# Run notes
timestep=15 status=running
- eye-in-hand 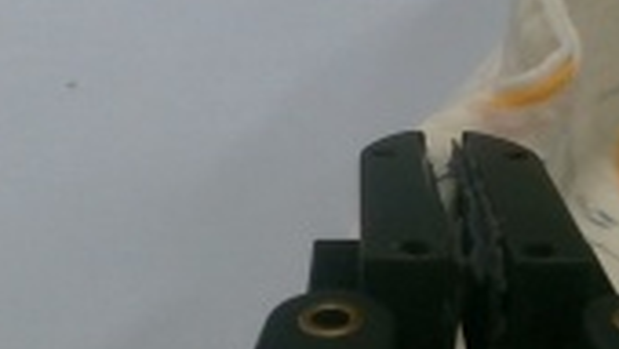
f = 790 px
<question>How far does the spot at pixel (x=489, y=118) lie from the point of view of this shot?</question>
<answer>12.2 cm.</answer>
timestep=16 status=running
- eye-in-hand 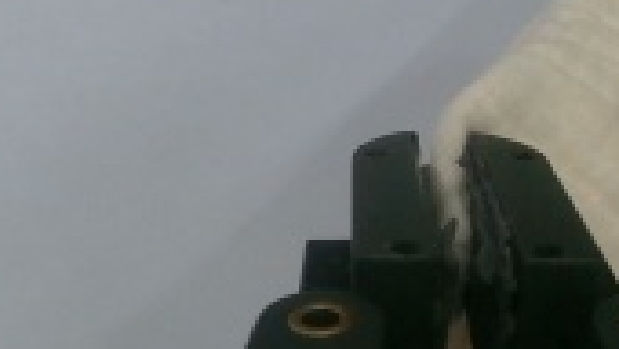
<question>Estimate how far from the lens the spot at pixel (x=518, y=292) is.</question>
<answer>8.1 cm.</answer>
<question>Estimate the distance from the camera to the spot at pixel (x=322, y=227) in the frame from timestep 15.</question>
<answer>20.2 cm.</answer>
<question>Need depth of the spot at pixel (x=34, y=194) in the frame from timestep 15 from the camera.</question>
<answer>21.5 cm.</answer>
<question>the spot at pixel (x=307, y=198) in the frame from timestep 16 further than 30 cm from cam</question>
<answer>No.</answer>
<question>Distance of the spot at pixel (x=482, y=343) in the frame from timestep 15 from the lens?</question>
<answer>8.9 cm.</answer>
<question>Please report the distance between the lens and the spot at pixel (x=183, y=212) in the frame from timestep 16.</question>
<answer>21.3 cm.</answer>
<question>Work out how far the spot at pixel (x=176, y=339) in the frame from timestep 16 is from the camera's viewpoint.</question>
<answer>19.3 cm.</answer>
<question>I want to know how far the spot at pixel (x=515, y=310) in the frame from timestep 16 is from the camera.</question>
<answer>8.1 cm.</answer>
